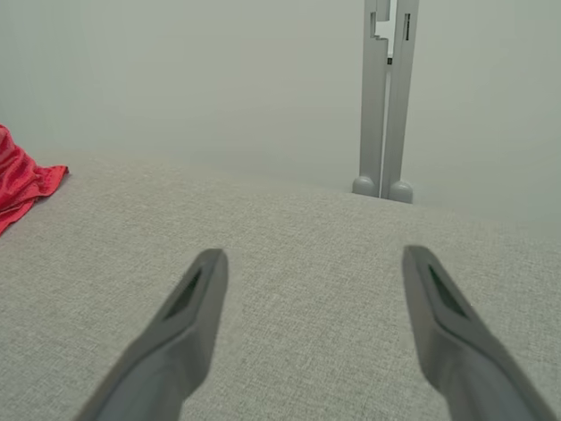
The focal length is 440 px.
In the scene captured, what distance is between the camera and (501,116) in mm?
643

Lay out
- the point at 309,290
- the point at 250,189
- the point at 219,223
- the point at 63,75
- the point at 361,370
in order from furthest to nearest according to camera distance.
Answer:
1. the point at 63,75
2. the point at 250,189
3. the point at 219,223
4. the point at 309,290
5. the point at 361,370

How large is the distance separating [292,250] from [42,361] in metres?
0.182

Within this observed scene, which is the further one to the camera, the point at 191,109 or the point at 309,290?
the point at 191,109

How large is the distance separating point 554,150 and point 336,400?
58.3 centimetres

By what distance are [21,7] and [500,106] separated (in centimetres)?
94.9

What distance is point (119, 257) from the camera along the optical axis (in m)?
0.350

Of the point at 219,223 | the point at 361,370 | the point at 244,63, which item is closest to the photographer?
the point at 361,370

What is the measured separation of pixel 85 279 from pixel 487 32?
59.0 cm

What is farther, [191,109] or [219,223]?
[191,109]

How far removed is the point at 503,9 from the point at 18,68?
99.4 centimetres

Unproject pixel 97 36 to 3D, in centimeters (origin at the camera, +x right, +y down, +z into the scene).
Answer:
(-36.3, -34.5, 89.4)

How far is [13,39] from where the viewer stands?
3.231 ft

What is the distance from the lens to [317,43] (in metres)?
0.717

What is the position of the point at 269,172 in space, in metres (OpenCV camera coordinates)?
(-0.022, -0.072, 0.868)

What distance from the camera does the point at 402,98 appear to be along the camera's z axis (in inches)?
27.40

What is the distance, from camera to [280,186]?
472mm

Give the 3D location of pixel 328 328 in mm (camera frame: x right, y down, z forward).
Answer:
(29, 73, 267)

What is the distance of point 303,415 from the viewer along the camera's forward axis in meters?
0.217

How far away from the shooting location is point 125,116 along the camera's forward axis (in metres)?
0.963

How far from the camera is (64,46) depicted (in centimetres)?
94.1

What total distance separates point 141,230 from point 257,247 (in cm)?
11.0

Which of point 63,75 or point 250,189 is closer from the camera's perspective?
point 250,189
